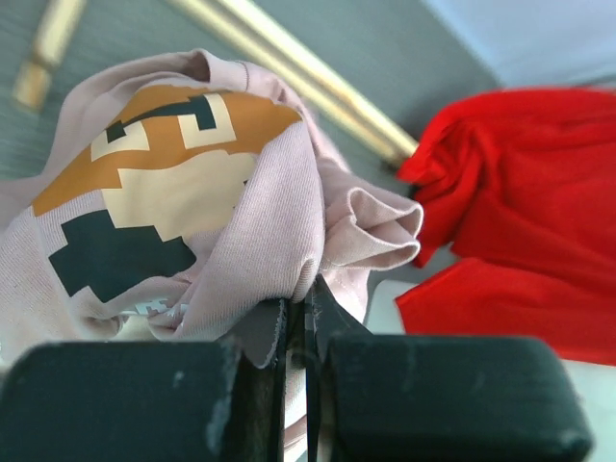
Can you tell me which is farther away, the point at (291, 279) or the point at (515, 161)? point at (515, 161)
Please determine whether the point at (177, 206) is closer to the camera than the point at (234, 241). No.
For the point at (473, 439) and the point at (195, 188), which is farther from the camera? point at (195, 188)
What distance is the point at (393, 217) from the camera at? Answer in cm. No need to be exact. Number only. 14
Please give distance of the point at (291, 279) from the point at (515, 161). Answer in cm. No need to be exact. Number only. 48
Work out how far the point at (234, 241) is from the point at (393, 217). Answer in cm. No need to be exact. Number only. 6
